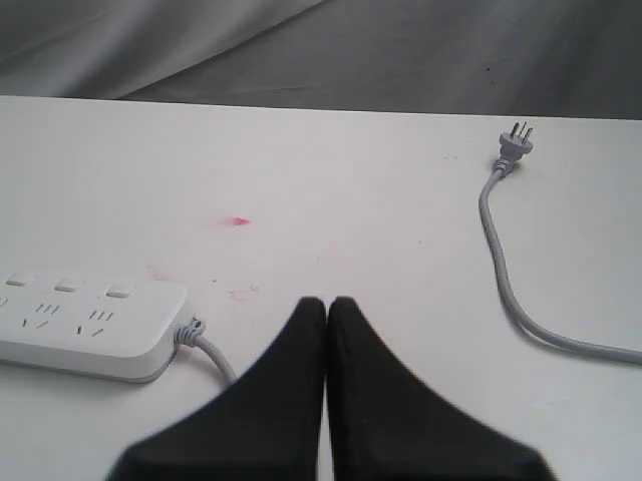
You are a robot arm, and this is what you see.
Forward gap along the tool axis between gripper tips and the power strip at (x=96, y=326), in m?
about 0.179 m

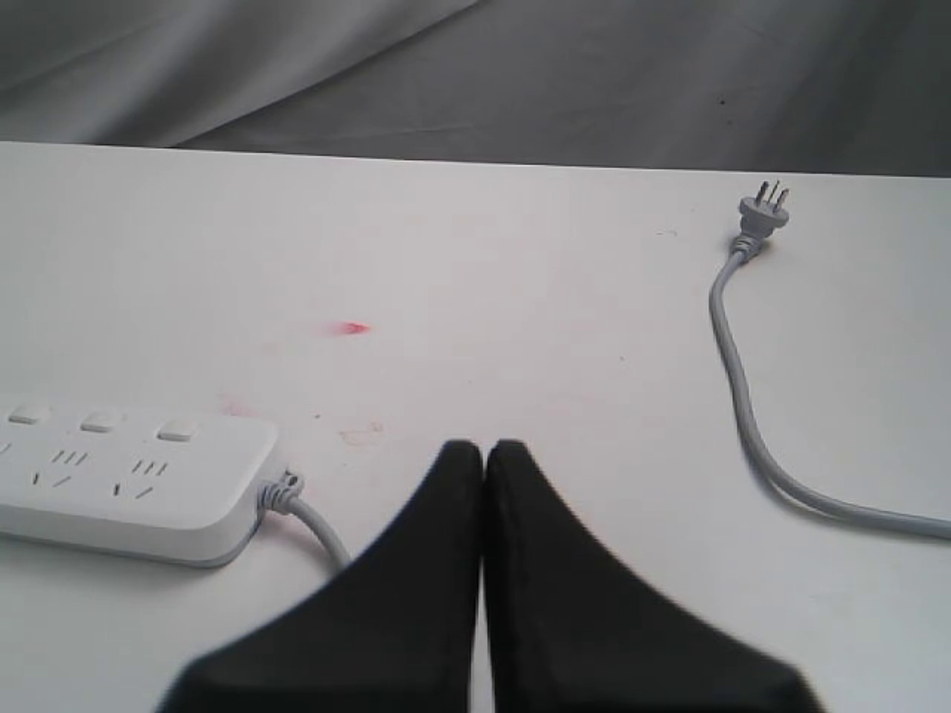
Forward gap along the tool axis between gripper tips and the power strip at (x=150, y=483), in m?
about 0.179 m

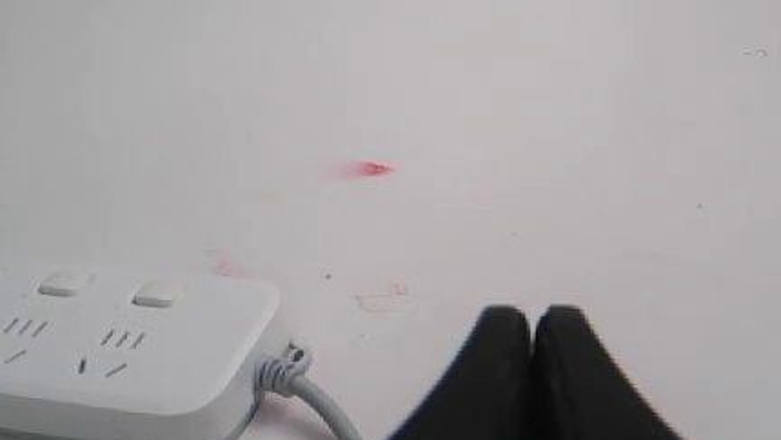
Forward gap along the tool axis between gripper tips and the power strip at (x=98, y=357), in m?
about 0.181 m

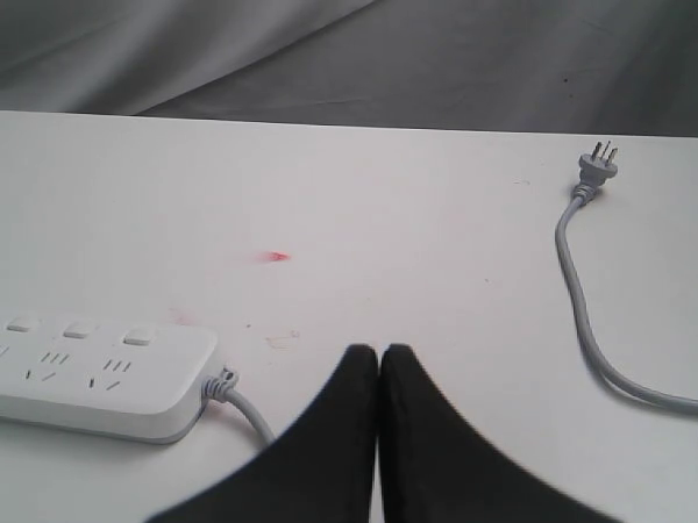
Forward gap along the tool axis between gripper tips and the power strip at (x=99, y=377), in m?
about 0.181 m

